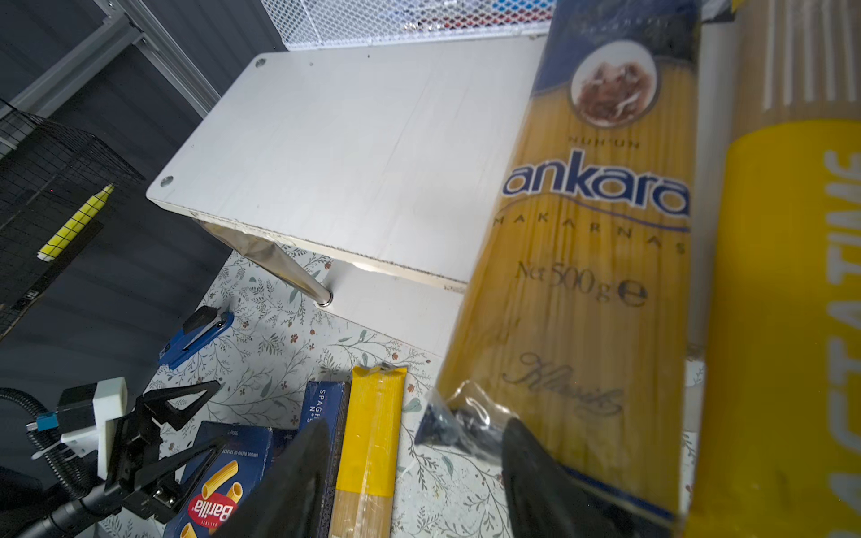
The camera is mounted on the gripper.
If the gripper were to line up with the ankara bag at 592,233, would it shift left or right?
right
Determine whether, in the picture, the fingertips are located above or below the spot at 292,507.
above
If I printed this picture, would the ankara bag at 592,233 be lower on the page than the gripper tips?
no
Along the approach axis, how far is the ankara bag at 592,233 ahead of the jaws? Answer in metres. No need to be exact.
0.05 m
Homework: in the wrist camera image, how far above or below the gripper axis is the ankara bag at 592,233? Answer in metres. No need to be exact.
up 0.04 m
